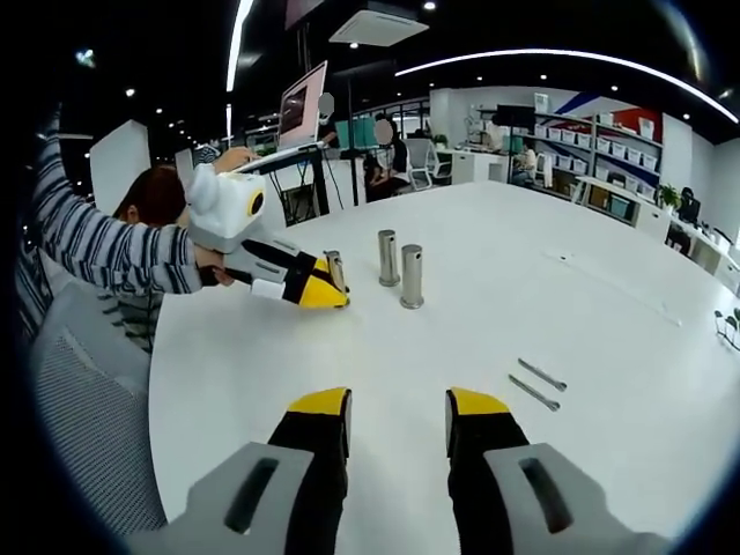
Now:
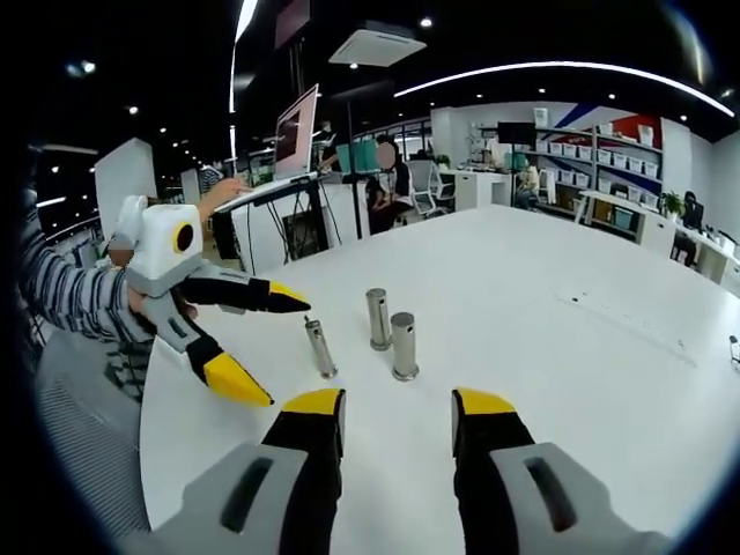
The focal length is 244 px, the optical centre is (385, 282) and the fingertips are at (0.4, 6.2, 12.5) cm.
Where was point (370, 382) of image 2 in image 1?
[379, 313]
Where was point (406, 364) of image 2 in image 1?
[413, 293]
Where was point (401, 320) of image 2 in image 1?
[410, 250]
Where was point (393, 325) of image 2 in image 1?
[403, 254]
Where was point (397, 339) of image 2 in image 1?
[405, 270]
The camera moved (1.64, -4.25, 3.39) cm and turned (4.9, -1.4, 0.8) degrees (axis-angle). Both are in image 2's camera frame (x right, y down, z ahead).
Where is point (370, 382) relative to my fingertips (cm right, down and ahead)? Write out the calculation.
Same point in image 1: (379, 313)
Lens distortion: too large to triangulate
Depth ≈ 22.1 cm
Right of the camera ≈ -1.4 cm
Down from the camera ≈ 9.6 cm
From the fingertips = (right, down, depth) − fingertips = (-1.4, 9.6, 22.1) − (0.4, 6.2, 12.5) = (-1.8, 3.4, 9.6) cm
Would closing now pinch that exact spot? no
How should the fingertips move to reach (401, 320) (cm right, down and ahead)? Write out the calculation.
Same point in image 1: (410, 250)
Lens distortion: small
Corrected for the turn = (410, 250) rotated by (-4.9, 1.4, -0.8) degrees = (416, 271)
Disparity in y = 271 − 320 = -49 px
Pixels from centre = 271 − 282 = -11 px
Depth = (focal length × move down − pixels from centre × move ahead) ÷ disparity = (244 × (-4.25) − (-11) × 3.39) ÷ (-49) = (-1037 − (-37.29)) ÷ (-49) = -999.71 ÷ (-49) = 20.4 cm
Right of the camera = (x − centre x) × depth ÷ focal length = (401 − 385) × 20.4 ÷ 244 = 1.3 cm
Down from the camera = (y − centre y) × depth ÷ focal length = (320 − 282) × 20.4 ÷ 244 = 3.2 cm
From the fingertips = (right, down, depth) − fingertips = (1.3, 3.2, 20.4) − (0.4, 6.2, 12.5) = (0.9, -3.0, 7.9) cm
Would closing now pinch that exact spot? no
